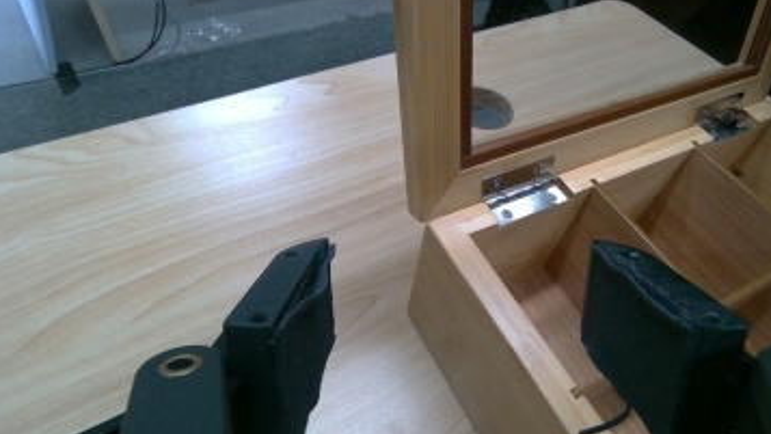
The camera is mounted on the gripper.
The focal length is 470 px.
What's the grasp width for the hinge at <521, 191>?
19 millimeters

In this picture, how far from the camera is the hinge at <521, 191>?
194 millimeters

